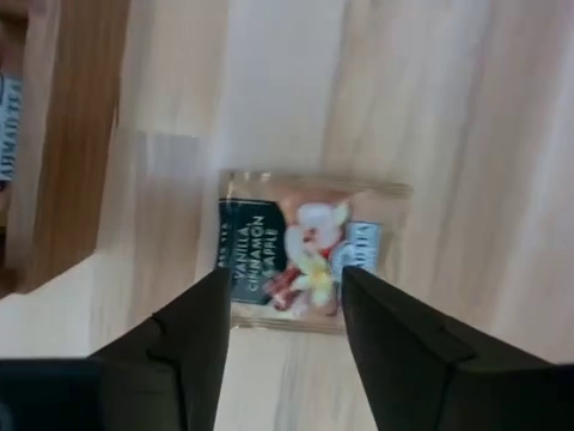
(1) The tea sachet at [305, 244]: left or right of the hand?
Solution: right
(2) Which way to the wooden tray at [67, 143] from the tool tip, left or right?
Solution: left
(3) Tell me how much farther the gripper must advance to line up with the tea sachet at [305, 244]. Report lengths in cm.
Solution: 5
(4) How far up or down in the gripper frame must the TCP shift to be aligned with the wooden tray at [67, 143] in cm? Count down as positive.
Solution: -4
